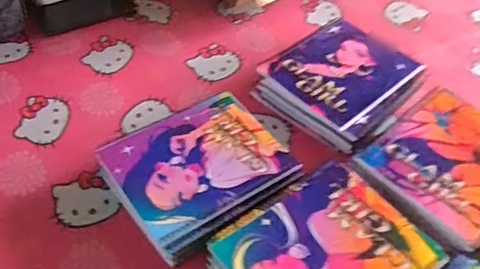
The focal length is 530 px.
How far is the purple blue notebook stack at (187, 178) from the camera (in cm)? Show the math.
Edge pixels: (129, 213), (258, 120)
Actual span ≈ 19.3 cm
Span in the image = √((258 − 129)² + (213 − 120)²) = 159 px
Distance = focal length × actual span / span in the image = 530 × 19.3 / 159 = 64.3 cm
